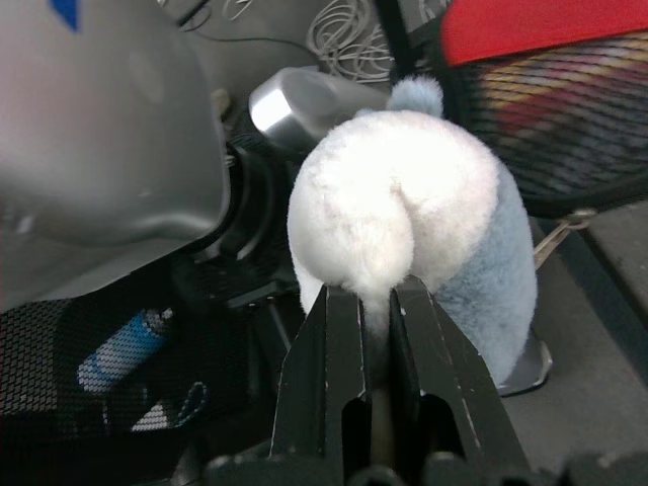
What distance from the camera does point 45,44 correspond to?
118mm

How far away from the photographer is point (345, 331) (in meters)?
0.07

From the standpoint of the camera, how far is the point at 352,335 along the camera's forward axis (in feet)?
0.24

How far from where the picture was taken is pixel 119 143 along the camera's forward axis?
131 mm

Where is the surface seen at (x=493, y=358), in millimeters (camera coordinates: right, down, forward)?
(48, 32, 109)

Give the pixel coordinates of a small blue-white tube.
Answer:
[123,349]

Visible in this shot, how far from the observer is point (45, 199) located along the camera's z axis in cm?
11.7

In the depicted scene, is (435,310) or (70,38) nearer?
(435,310)

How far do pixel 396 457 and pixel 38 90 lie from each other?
133 mm

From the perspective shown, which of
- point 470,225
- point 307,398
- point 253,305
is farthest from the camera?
point 253,305

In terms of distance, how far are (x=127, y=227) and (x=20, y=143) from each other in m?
0.04

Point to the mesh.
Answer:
(567, 91)

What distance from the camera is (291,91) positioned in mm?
310

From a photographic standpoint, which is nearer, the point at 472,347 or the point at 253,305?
the point at 472,347

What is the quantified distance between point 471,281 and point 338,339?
47 mm

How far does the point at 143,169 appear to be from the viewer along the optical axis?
0.14 m

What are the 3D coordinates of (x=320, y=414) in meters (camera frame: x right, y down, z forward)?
(0.000, 0.026, 0.060)

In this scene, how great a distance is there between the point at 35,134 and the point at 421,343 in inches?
4.66

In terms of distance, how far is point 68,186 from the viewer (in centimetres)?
12.0
